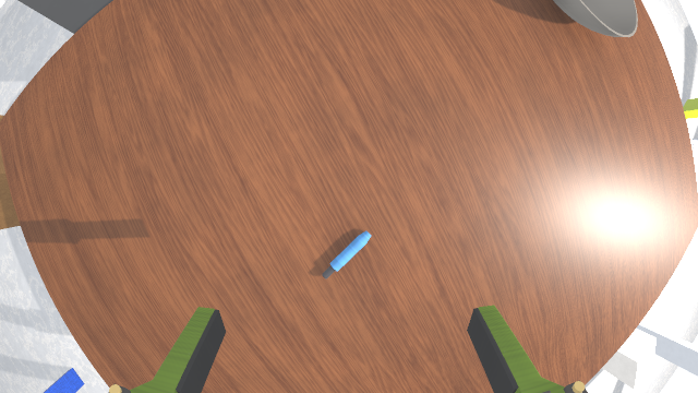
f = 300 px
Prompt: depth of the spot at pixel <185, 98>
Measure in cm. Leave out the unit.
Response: 20.9

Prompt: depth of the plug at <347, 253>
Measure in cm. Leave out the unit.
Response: 22.2

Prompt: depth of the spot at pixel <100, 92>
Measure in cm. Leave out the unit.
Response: 19.7

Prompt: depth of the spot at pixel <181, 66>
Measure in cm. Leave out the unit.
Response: 20.6

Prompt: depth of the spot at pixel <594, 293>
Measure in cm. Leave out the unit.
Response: 27.0

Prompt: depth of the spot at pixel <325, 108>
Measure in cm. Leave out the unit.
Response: 22.2

